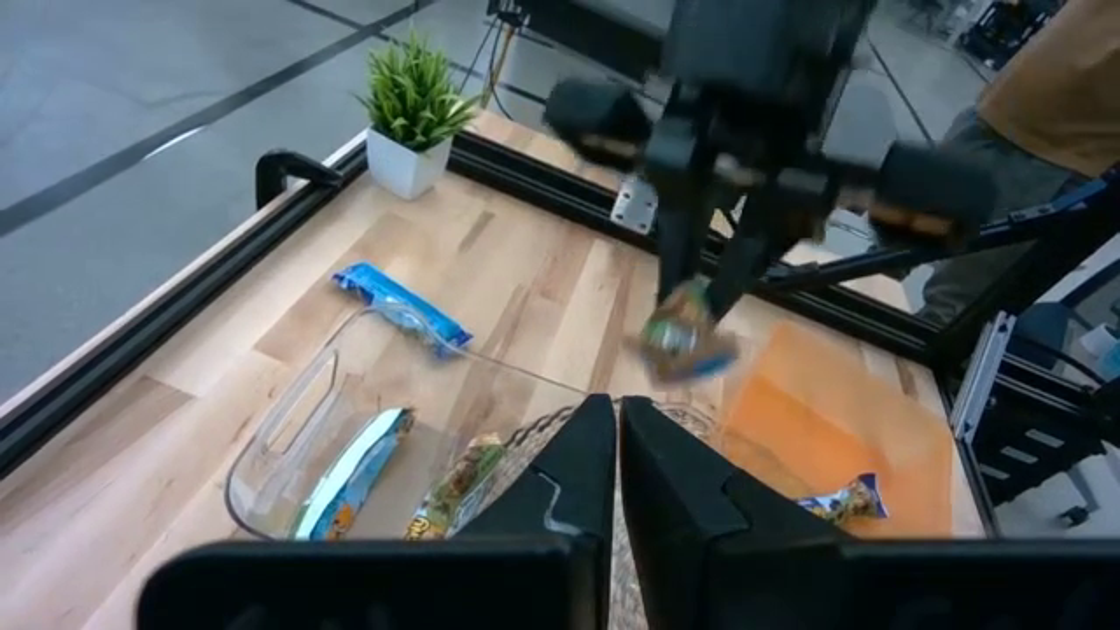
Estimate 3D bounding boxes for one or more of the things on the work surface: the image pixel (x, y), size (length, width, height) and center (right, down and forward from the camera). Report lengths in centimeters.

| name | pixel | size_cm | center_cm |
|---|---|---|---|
| blue snack package | [378, 291] | [12.9, 2.8, 1.8] | [-14.0, -0.5, 50.1] |

